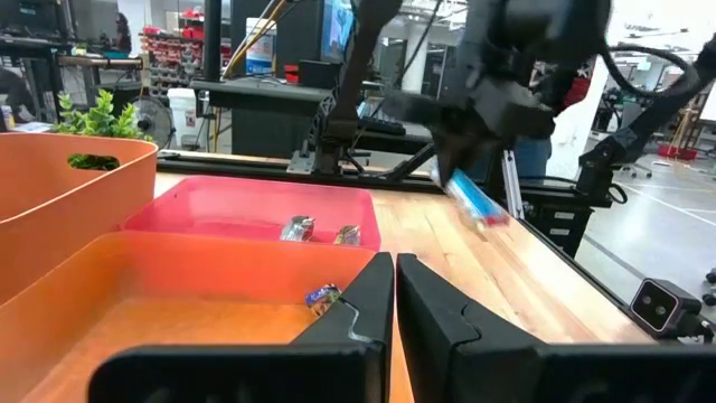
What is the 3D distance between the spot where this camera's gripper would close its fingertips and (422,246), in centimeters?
42.7

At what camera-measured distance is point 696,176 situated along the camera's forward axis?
4.038m

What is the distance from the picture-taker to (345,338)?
0.194 feet

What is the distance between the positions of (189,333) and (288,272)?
10.1 centimetres

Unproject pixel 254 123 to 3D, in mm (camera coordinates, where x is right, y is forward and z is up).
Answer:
(-691, 2344, 528)

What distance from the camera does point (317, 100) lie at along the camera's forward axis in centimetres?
101.8

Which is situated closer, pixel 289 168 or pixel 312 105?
pixel 289 168

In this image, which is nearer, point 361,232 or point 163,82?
point 361,232

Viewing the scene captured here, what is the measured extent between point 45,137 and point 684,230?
3.581m

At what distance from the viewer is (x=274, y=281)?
0.360 meters

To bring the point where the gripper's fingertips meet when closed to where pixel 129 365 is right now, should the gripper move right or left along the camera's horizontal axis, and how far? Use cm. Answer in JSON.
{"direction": "left", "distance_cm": 3.3}

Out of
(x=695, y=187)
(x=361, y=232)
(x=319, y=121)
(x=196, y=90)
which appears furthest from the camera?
(x=695, y=187)

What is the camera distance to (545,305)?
420mm

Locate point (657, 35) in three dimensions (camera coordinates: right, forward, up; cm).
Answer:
(276.8, 335.1, 158.8)

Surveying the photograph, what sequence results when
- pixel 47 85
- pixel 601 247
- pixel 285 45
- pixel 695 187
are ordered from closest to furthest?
pixel 285 45
pixel 601 247
pixel 47 85
pixel 695 187

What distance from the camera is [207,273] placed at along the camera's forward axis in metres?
0.354

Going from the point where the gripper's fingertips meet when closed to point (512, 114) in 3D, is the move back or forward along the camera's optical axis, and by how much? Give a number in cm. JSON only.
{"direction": "forward", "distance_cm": 22.2}

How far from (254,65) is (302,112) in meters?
0.383

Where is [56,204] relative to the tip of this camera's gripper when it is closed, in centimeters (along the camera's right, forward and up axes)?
(-23.0, 14.9, 2.0)

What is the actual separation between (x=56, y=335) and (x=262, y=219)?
10.99 inches

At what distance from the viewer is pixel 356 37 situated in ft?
1.921

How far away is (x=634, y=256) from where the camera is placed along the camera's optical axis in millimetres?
2219

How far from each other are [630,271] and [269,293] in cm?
238.4

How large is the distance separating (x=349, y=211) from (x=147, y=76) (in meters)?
3.820

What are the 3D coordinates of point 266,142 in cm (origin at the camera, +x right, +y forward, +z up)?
(-61.9, 237.4, 40.9)

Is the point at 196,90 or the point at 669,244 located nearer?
the point at 196,90

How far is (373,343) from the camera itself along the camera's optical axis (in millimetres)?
57
